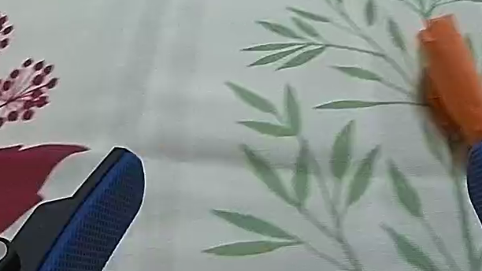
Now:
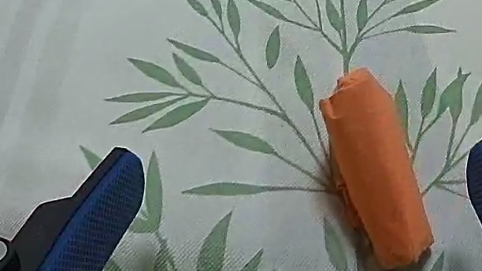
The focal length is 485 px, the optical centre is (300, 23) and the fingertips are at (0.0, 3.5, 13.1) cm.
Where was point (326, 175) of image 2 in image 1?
[421, 93]
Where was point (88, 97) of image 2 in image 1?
[225, 49]
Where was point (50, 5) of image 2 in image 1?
out of view
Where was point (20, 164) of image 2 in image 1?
[171, 99]
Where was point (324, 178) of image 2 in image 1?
[419, 95]
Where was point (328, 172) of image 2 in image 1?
[422, 91]
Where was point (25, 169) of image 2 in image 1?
[177, 103]
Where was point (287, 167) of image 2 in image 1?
[390, 89]
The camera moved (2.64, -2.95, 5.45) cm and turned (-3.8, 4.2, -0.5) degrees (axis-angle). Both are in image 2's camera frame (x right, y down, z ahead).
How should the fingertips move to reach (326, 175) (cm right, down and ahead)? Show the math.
In image 1: (421, 93)
Lens distortion: small
Corrected for the turn = (421, 93) rotated by (3.8, -4.2, 0.5) degrees = (383, 60)
Parallax in y = 60 - 175 = -115 px
Pixels from centre = 60 - 23 = 37 px
Depth = (focal length * move down - pixels from centre * move ahead) / parallax = (485 * (-2.95) - 37 * 5.45) / (-115) = (-1430.75 - 201.65) / (-115) = -1632.4 / (-115) = 14.2 cm
Right of the camera ~ 0.8 cm
Down from the camera ~ 4.6 cm
Offset = (right, down, depth) - fingertips = (0.8, 4.6, 14.2) - (0.0, 3.5, 13.1) = (0.8, 1.1, 1.1) cm
Would closing now pinch that exact spot? maybe
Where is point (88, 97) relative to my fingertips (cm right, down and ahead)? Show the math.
In image 1: (225, 49)
Lens distortion: too large to triangulate
Depth ~ 16.0 cm
Right of the camera ~ -7.6 cm
Down from the camera ~ 2.6 cm
Offset = (right, down, depth) - fingertips = (-7.6, 2.6, 16.0) - (0.0, 3.5, 13.1) = (-7.6, -0.9, 2.9) cm
Would closing now pinch that exact spot? no
